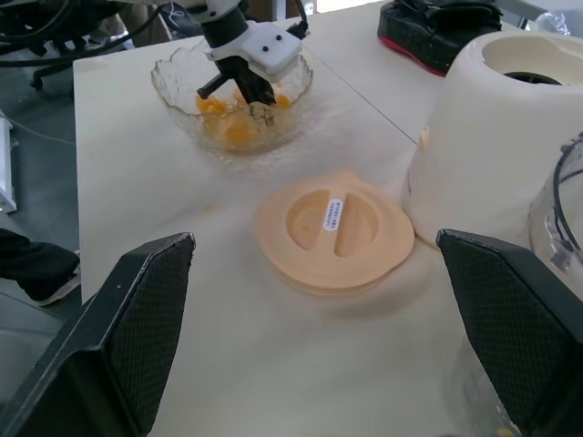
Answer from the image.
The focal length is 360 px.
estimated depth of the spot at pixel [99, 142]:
18 inches
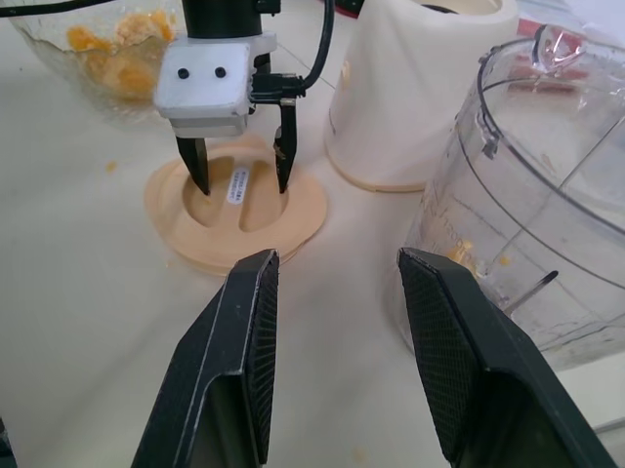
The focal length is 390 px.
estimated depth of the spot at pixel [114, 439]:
8 inches
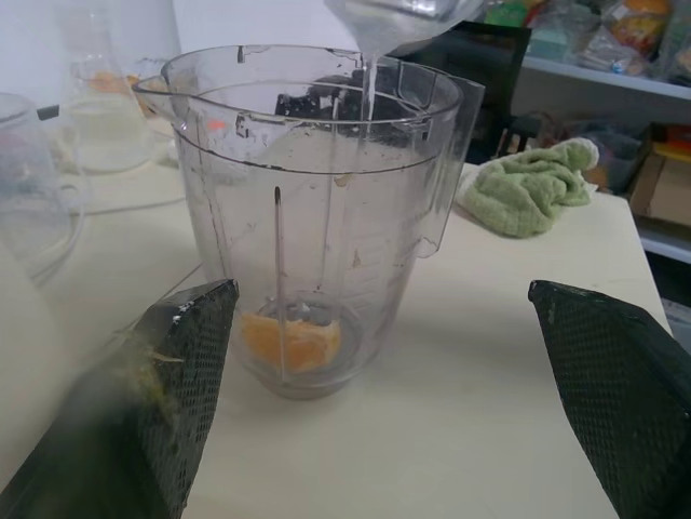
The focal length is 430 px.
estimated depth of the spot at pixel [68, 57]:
16 inches
